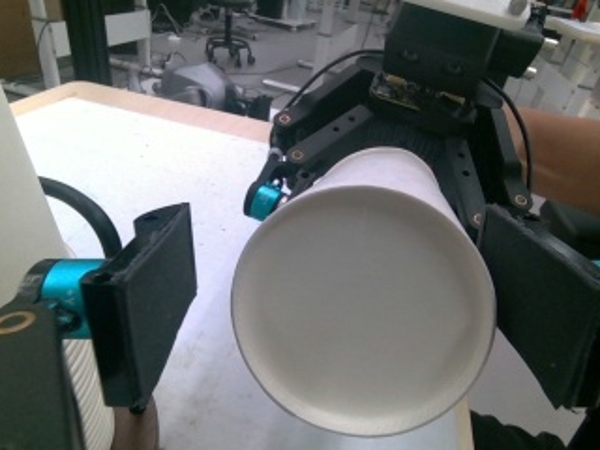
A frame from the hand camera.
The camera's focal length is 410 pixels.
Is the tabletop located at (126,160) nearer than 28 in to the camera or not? yes
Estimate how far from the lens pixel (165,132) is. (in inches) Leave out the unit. 19.9
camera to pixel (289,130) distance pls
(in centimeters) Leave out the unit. 18.4
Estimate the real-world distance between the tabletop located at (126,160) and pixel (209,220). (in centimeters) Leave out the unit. 13.9
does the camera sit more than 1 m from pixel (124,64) yes
